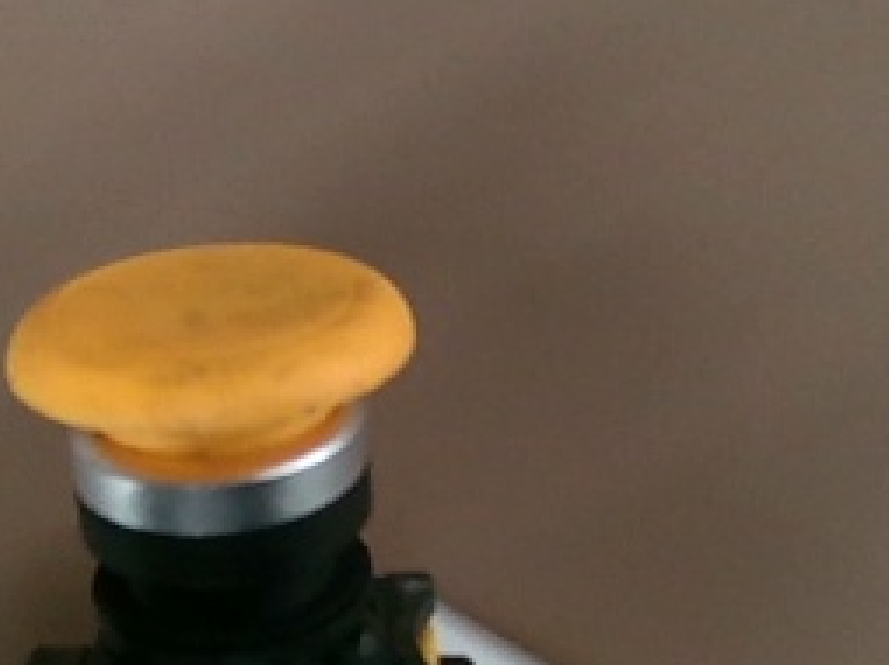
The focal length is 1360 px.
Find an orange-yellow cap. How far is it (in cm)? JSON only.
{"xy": [211, 358], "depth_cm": 12.9}
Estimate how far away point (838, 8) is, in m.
0.468
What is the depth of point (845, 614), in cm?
54.0
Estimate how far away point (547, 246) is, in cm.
49.8
